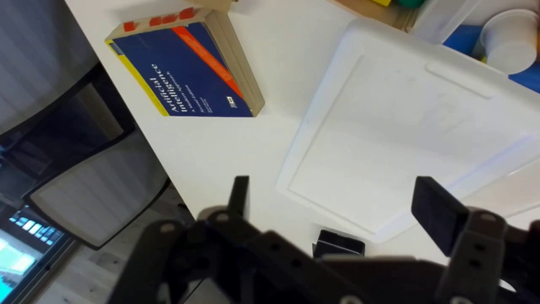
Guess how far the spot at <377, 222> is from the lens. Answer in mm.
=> About 524 mm.
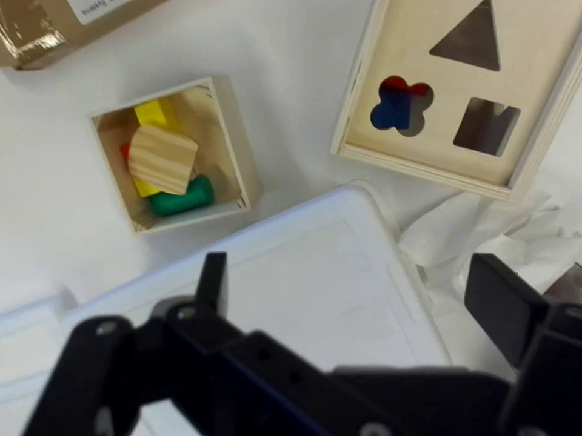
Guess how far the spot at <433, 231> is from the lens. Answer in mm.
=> About 451 mm.
